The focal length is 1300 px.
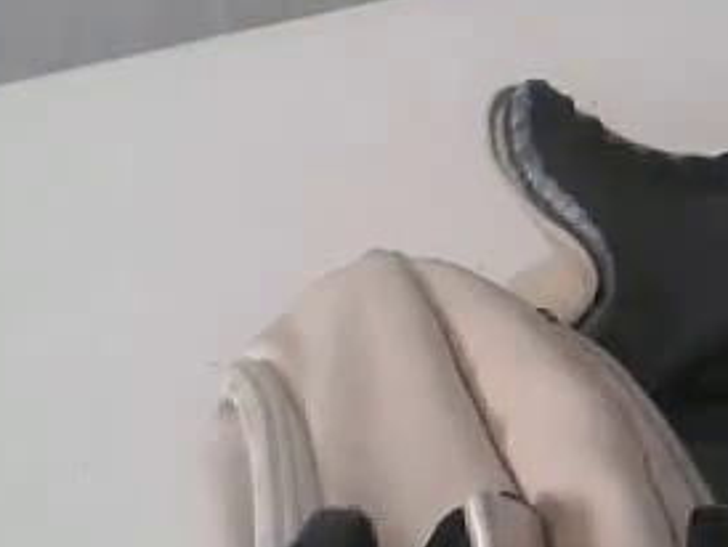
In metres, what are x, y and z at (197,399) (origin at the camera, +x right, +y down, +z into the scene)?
(-0.066, 0.051, 0.541)

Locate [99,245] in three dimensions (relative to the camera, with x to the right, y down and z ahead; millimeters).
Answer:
(-122, -13, 631)

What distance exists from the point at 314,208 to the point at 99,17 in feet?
0.818

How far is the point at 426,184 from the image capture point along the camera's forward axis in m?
0.614

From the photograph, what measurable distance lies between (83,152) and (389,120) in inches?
6.25

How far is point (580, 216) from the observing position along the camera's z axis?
0.353 meters

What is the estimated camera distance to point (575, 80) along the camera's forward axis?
2.142 ft

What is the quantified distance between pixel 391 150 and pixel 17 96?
232 millimetres

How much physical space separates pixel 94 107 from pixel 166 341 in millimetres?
201

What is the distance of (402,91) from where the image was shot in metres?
0.678

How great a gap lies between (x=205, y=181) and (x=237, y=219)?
0.039m

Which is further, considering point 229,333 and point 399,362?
point 229,333

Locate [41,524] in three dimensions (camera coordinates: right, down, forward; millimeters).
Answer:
(-120, 94, 511)

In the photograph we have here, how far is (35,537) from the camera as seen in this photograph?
1.662 feet

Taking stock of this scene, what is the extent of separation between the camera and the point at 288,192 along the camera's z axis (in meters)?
0.631

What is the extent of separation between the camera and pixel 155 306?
0.589 metres

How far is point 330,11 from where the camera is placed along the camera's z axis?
29.66 inches

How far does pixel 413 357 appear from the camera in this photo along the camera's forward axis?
10.76 inches

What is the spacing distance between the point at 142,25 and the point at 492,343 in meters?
0.575
